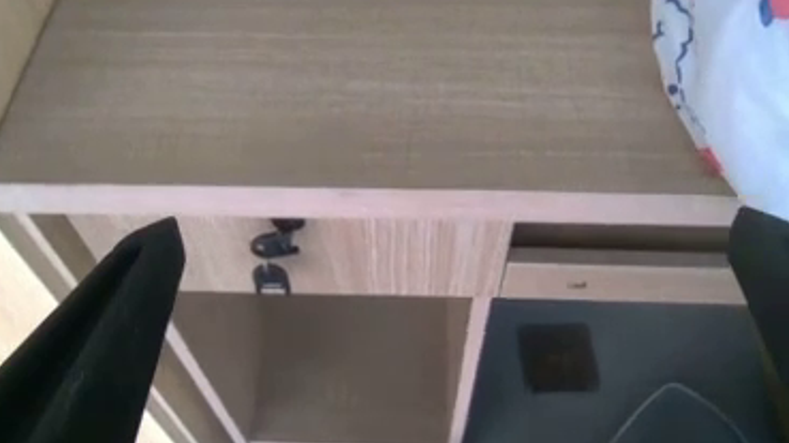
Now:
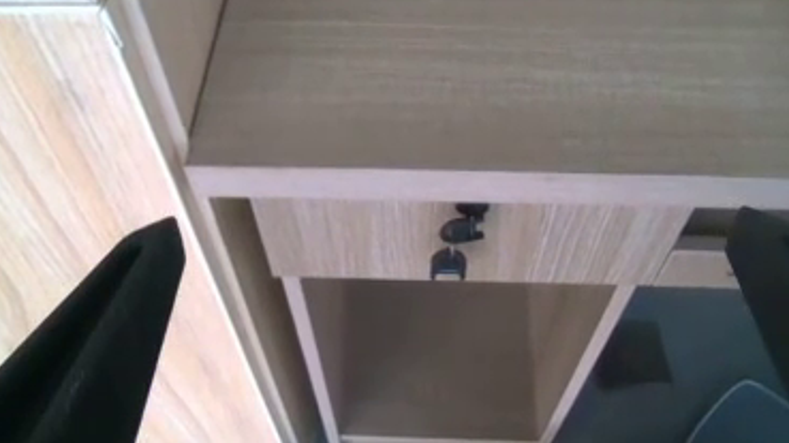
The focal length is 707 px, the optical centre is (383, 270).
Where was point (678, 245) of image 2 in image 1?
[511, 257]
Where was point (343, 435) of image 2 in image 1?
[252, 442]
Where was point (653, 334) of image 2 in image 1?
[581, 339]
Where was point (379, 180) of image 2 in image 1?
[175, 196]
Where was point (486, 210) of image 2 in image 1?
[302, 225]
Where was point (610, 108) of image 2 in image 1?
[420, 120]
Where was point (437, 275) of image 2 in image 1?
[262, 288]
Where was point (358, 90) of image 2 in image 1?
[166, 104]
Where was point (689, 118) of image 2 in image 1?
[499, 130]
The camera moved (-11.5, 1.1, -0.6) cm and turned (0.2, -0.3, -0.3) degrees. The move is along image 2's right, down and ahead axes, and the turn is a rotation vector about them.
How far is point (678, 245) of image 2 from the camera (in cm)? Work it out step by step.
Same point in image 1: (511, 257)
Lens distortion: small
Corrected for the turn = (511, 257) rotated by (-0.2, 0.3, 0.3) degrees = (515, 260)
Disparity in x = 515 - 678 = -163 px
Pixels from centre = 515 - 383 = 132 px
Depth = (focal length * move right - pixels from centre * move ahead) / disparity = (707 * (-11.5) - 132 * (-0.6)) / (-163) = (-8130.5 - (-79.2)) / (-163) = -8051.3 / (-163) = 49.4 cm
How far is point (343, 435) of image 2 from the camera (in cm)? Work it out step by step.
Same point in image 1: (252, 442)
Lens distortion: small
Corrected for the turn = (252, 442) rotated by (-0.2, 0.3, 0.3) degrees = (255, 444)
Disparity in x = 255 - 343 = -88 px
Pixels from centre = 255 - 383 = -128 px
Depth = (focal length * move right - pixels from centre * move ahead) / disparity = (707 * (-11.5) - (-128) * (-0.6)) / (-88) = (-8130.5 - 76.8) / (-88) = -8207.3 / (-88) = 93.3 cm
